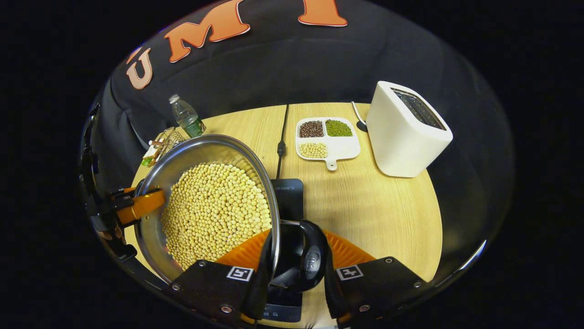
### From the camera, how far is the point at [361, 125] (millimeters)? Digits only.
361

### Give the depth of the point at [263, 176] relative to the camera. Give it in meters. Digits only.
0.134

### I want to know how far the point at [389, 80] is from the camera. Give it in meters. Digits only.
0.375

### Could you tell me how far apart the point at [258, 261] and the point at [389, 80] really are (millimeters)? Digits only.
685

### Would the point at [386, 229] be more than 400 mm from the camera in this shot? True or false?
False.

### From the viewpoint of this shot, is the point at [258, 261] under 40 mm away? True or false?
False.

